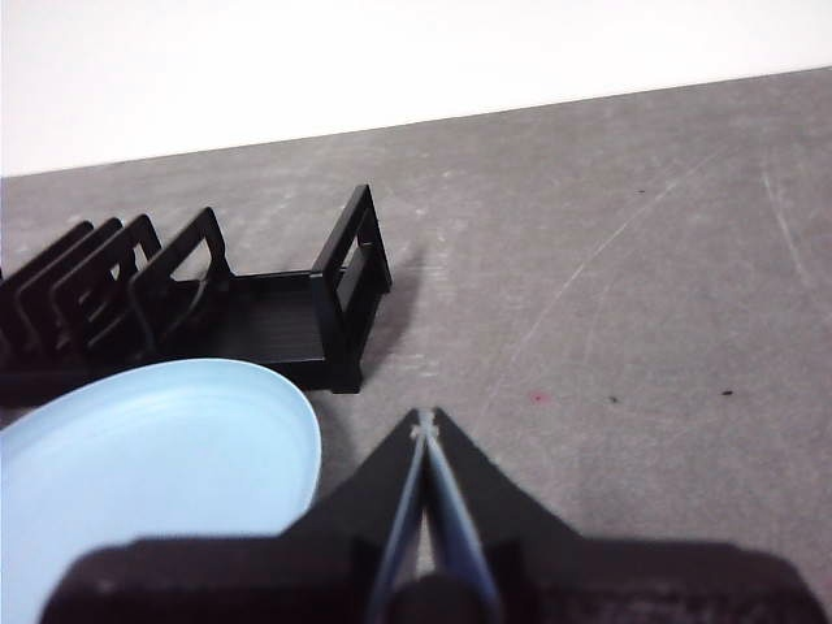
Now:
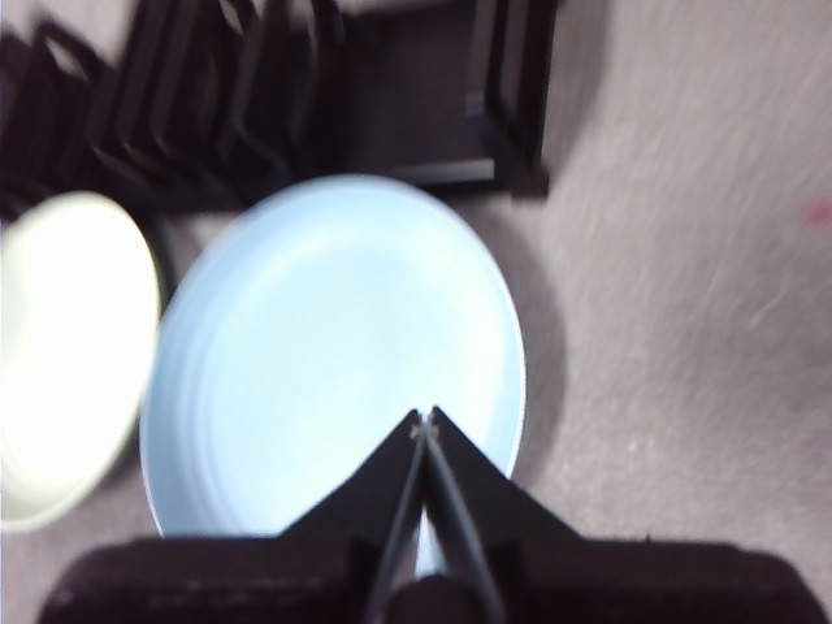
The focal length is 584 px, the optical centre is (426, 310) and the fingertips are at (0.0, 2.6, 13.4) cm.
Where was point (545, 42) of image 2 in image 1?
[369, 308]
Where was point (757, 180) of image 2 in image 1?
[499, 381]
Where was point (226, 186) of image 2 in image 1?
[85, 367]
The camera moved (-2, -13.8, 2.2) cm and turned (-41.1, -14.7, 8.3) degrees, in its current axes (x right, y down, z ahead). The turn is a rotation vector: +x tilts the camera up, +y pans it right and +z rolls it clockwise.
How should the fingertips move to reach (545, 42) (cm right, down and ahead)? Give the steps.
Match in image 1: (369, 308)
Lens distortion: small
Corrected for the turn = (369, 308) rotated by (41.1, 14.7, -8.3) degrees = (494, -207)
Disparity in y = -207 − 42 = -249 px
Pixels from centre = -207 − 310 = -517 px
Depth = (focal length × move down − pixels from centre × move ahead) ÷ disparity = (584 × (-13.8) − (-517) × 2.2) ÷ (-249) = (-8059.2 − (-1137.4)) ÷ (-249) = -6921.8 ÷ (-249) = 27.8 cm
Right of the camera = (x − centre x) × depth ÷ focal length = (545 − 426) × 27.8 ÷ 584 = 5.7 cm
Down from the camera = (y − centre y) × depth ÷ focal length = (42 − 310) × 27.8 ÷ 584 = -12.8 cm
From the fingertips = (right, down, depth) − fingertips = (5.7, -12.8, 27.8) − (0.0, 2.6, 13.4) = (5.7, -15.4, 14.4) cm
If I closed now, would that point be between the fingertips? no
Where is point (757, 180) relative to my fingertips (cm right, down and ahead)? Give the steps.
Match in image 1: (499, 381)
Lens distortion: small
Corrected for the turn = (499, 381) rotated by (41.1, 14.7, -8.3) degrees = (677, -132)
Disparity in y = -132 − 180 = -312 px
Pixels from centre = -132 − 310 = -442 px
Depth = (focal length × move down − pixels from centre × move ahead) ÷ disparity = (584 × (-13.8) − (-442) × 2.2) ÷ (-312) = (-8059.2 − (-972.4)) ÷ (-312) = -7086.8 ÷ (-312) = 22.7 cm
Right of the camera ≈ 12.7 cm
Down from the camera ≈ -5.0 cm
From the fingertips = (right, down, depth) − fingertips = (12.7, -5.0, 22.7) − (0.0, 2.6, 13.4) = (12.7, -7.6, 9.3) cm
If I closed now, would that point be between the fingertips? no
